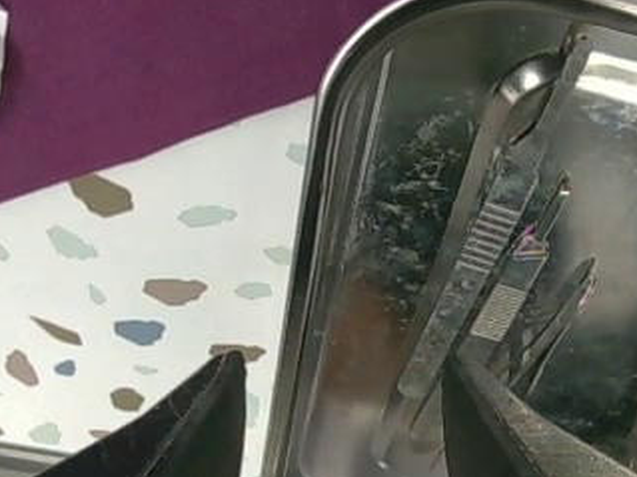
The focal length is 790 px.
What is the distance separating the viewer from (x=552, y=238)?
18.9 cm

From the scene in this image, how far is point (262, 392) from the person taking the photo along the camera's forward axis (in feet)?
0.866

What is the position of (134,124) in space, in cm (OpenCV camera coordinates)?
(-4.4, -2.7, 19.1)

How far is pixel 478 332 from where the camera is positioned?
8.36 inches

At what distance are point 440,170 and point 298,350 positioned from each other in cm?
5.4

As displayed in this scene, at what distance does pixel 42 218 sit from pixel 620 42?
16.0cm

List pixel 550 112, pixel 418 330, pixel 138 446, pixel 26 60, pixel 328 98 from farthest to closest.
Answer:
pixel 418 330 → pixel 26 60 → pixel 550 112 → pixel 328 98 → pixel 138 446

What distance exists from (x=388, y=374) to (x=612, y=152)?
10.2 cm

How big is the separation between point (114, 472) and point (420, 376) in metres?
0.155

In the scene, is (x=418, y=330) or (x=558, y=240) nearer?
(x=558, y=240)

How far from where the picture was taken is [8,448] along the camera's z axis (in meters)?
0.332

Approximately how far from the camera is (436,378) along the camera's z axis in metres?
0.232

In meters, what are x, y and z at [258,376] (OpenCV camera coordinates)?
(-0.020, 0.045, 0.258)

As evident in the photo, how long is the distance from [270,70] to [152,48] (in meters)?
0.027

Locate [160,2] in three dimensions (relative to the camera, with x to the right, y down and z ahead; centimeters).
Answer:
(-3.3, -5.0, 17.0)

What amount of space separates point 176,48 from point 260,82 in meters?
0.020

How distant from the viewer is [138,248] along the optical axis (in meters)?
0.228

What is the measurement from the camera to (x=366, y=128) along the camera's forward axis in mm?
181

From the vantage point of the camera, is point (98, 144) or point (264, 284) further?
point (264, 284)

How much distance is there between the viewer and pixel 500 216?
185mm

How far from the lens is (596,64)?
15.7 cm

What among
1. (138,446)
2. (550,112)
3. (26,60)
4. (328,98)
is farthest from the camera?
(26,60)
